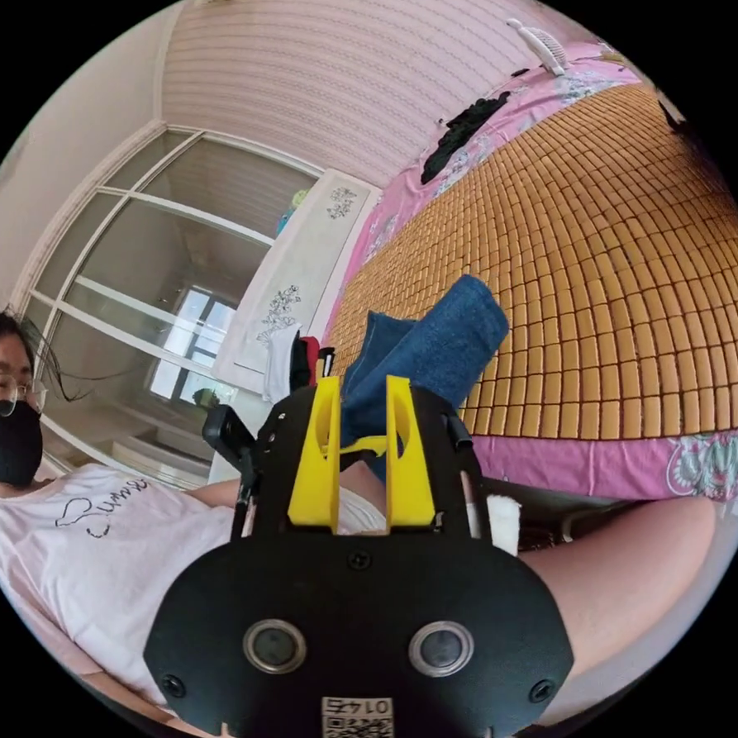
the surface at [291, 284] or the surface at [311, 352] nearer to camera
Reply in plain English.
The closer one is the surface at [311, 352].
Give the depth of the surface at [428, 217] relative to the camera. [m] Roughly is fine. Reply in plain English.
Close to 0.7 meters.
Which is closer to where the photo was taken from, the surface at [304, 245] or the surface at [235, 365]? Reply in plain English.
The surface at [235, 365] is closest.
